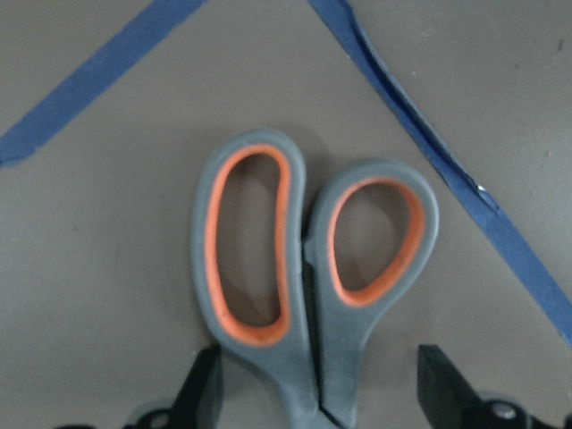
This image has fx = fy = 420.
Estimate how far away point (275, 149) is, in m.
0.130
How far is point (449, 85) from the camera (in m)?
0.135
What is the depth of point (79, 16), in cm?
12.2
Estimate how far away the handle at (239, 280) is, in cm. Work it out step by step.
Physical span ≈ 3.4 cm
Edges: (195, 283), (300, 277)
Apparent span = √((300 − 195)² + (283 − 277)²) = 105 px
Depth = focal length × physical span / apparent span = 420 × 3.4 / 105 = 13.6 cm
